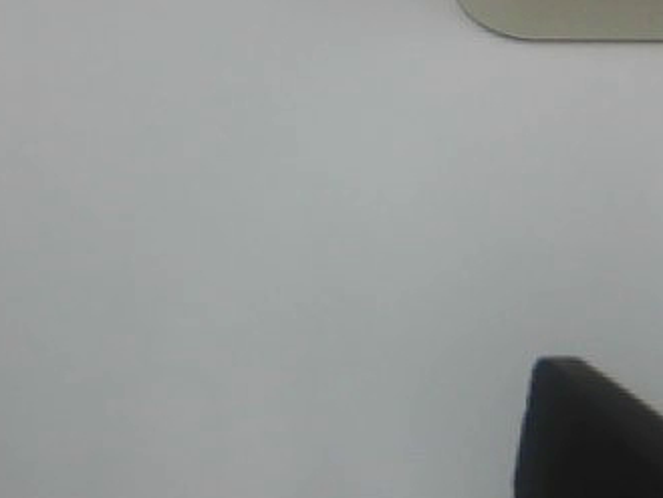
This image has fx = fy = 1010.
Q: What depth does the camera see the spot at [156, 297] at in mm? Answer in JSON.
A: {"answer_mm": 356}
Q: The spot at [549, 214] — depth in mm? Answer in JSON.
A: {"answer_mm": 390}
Q: How far away does the spot at [307, 55] sit from the point where this was shot in mm? Answer in JSON.
A: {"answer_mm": 416}
Q: So how far away from us is the spot at [633, 128] in this picture in mm? Answer in JSON.
A: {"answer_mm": 415}
Q: The spot at [156, 297] to the spot at [543, 267], how far in mm? Answer in JSON.
A: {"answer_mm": 141}
